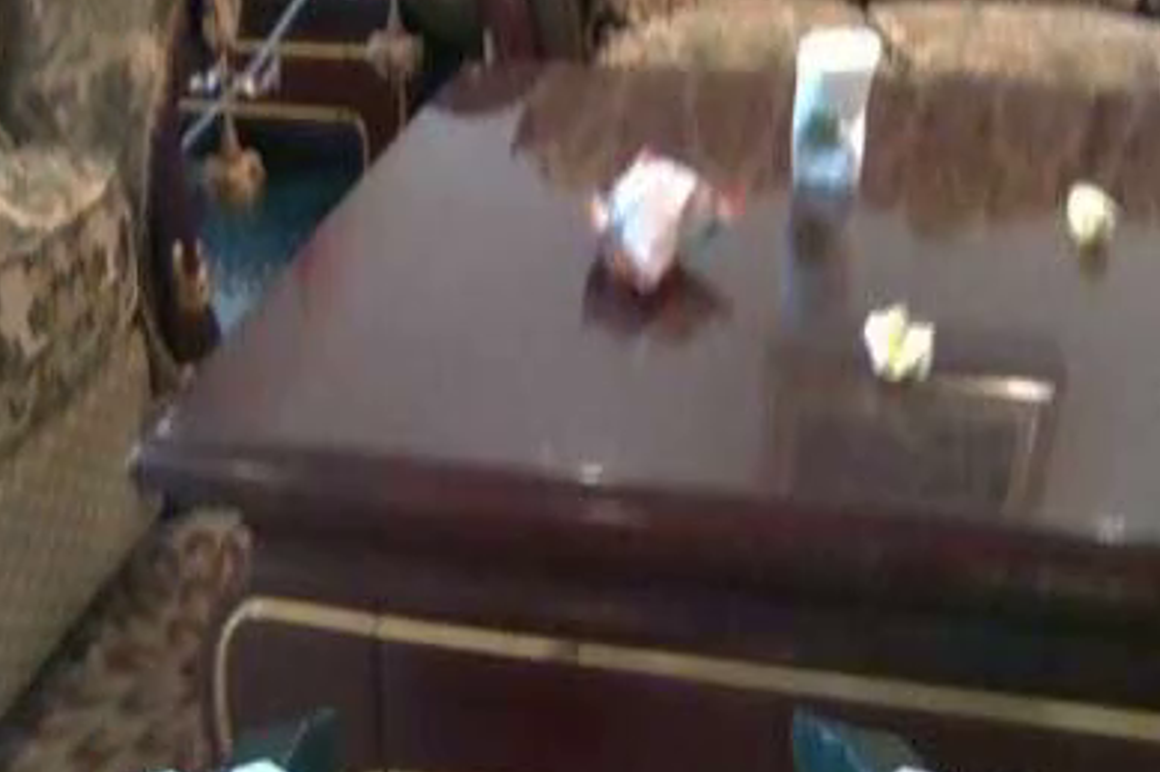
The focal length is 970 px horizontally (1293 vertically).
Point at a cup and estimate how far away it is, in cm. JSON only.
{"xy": [842, 61], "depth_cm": 77.6}
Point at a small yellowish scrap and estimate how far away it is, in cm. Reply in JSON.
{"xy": [902, 344], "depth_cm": 56.5}
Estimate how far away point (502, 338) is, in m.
0.592
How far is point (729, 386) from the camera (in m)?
0.546
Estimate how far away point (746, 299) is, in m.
0.628
